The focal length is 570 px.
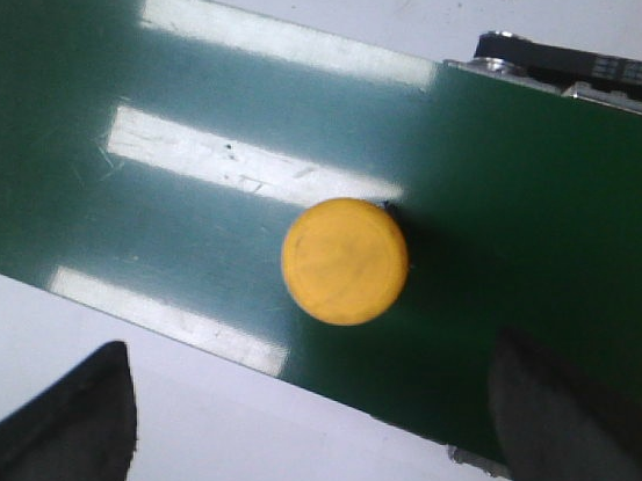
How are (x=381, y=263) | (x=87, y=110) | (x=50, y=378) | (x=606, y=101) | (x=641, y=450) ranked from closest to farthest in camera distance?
(x=641, y=450) → (x=381, y=263) → (x=606, y=101) → (x=87, y=110) → (x=50, y=378)

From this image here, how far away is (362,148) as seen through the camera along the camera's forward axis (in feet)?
0.789

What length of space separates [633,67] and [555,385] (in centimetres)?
19.5

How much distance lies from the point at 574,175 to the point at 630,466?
0.179 m

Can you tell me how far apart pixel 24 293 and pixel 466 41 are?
0.951 feet

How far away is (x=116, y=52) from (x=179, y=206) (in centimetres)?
7.5

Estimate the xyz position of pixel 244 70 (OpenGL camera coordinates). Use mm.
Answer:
(-33, 74, -246)

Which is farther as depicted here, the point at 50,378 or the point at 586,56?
the point at 50,378

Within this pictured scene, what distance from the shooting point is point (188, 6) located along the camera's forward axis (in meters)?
0.249

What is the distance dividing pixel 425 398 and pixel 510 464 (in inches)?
5.26

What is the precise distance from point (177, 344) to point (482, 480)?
0.181 meters

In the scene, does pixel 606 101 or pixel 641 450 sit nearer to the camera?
pixel 641 450

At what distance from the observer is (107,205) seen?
25.6cm

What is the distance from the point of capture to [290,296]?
24.7cm

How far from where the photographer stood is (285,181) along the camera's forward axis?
24.5 centimetres

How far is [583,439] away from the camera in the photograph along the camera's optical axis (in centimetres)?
8.3

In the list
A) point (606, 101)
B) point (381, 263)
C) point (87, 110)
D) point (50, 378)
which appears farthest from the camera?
point (50, 378)

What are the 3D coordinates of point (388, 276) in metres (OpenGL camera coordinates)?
(0.020, -0.011, -0.171)

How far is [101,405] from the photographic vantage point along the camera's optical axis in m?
0.096

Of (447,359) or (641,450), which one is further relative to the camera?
(447,359)

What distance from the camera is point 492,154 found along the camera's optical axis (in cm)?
23.3

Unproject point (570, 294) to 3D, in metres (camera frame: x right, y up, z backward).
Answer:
(0.099, -0.021, -0.231)

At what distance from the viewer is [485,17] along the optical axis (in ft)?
0.976
